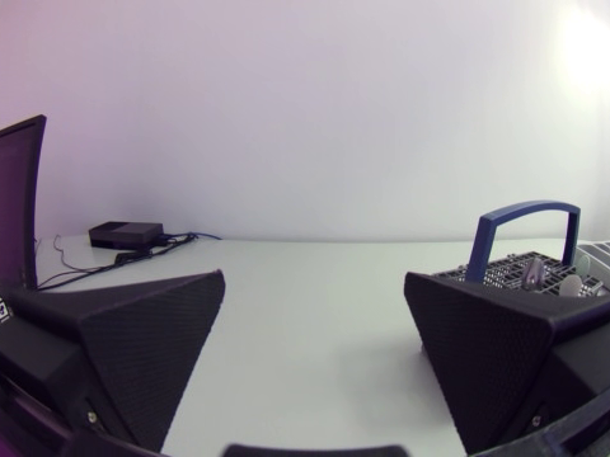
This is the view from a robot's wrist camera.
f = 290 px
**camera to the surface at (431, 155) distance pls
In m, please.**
0.726 m

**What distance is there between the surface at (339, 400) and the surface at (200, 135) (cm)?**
75.6 cm

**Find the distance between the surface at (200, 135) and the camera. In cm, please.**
76.9 cm

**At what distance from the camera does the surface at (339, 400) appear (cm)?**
28.1 cm

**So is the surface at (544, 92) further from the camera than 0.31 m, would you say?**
Yes

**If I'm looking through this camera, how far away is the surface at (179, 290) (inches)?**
3.0 in

